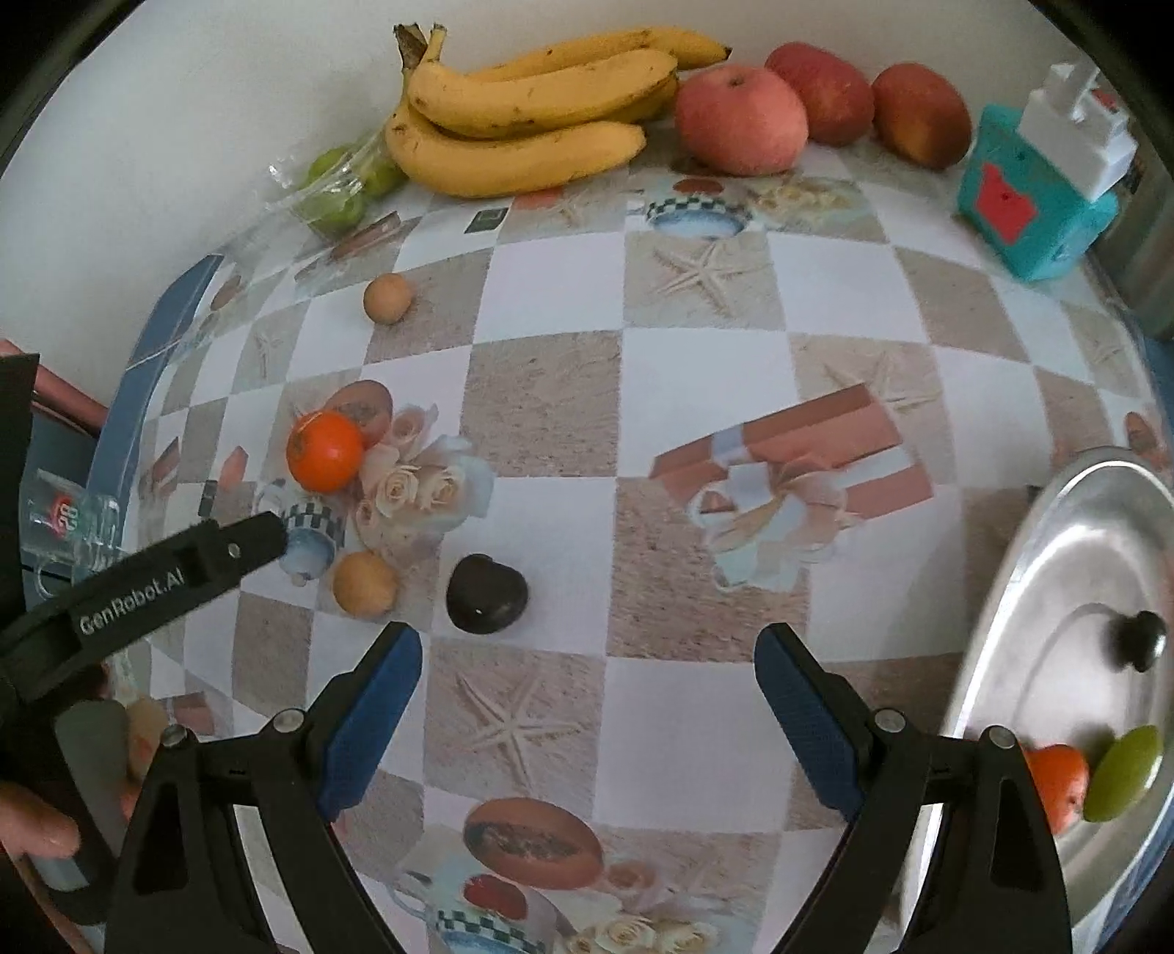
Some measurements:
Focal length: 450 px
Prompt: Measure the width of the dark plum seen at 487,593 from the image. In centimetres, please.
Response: 2.6 centimeters

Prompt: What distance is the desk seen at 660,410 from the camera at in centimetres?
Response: 16.0 centimeters

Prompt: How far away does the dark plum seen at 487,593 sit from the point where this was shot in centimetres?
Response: 13.9 centimeters

